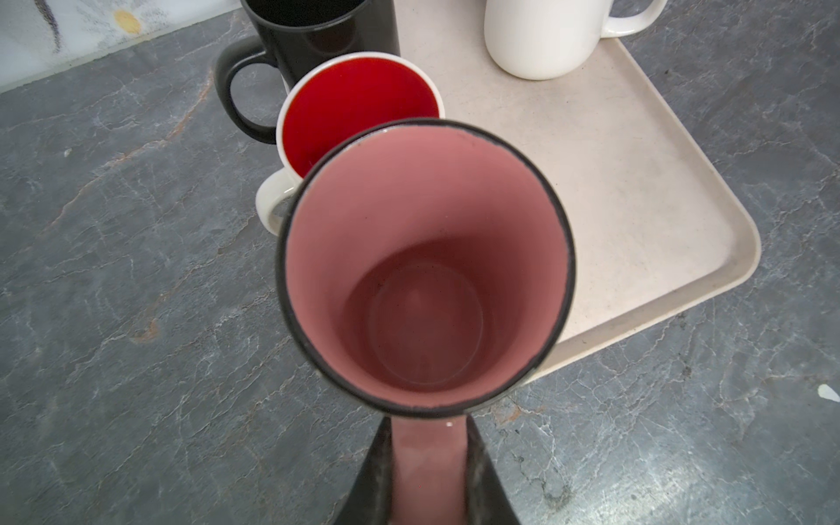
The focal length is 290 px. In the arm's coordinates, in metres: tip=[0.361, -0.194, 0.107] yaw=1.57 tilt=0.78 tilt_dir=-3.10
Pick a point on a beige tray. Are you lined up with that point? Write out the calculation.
Beige tray: at (666, 234)
Where the gripper would land, going straight down: (427, 428)
Error right in the picture ≈ 0.166 m
Error up in the picture ≈ 0.097 m
Picture right, in the arm's axes = (cos(yaw), sin(yaw)) = (cos(1.57), sin(1.57)) = (0.001, 1.000)
Picture up, in the arm's axes = (-sin(yaw), cos(yaw)) = (-1.000, 0.001)
Move = error right * picture right + error up * picture up = 0.166 * (0.001, 1.000) + 0.097 * (-1.000, 0.001) = (-0.097, 0.166) m
New position = tip + move = (0.361, -0.194) + (-0.097, 0.166) = (0.264, -0.028) m
Length of the move = sqrt((-0.097)^2 + 0.166^2) = 0.192 m
Lined up (within 0.02 m)? 0.192 >= 0.02, so no
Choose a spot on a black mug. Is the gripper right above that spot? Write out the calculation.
Black mug: at (307, 31)
Where the gripper would land, going straight down: (427, 428)
Error right in the picture ≈ -0.060 m
Error up in the picture ≈ 0.168 m
Picture right, in the arm's axes = (cos(yaw), sin(yaw)) = (cos(1.57), sin(1.57)) = (0.001, 1.000)
Picture up, in the arm's axes = (-sin(yaw), cos(yaw)) = (-1.000, 0.001)
Move = error right * picture right + error up * picture up = -0.060 * (0.001, 1.000) + 0.168 * (-1.000, 0.001) = (-0.168, -0.060) m
New position = tip + move = (0.361, -0.194) + (-0.168, -0.060) = (0.193, -0.254) m
Length of the move = sqrt((-0.168)^2 + (-0.060)^2) = 0.178 m
Lined up (within 0.02 m)? 0.178 >= 0.02, so no
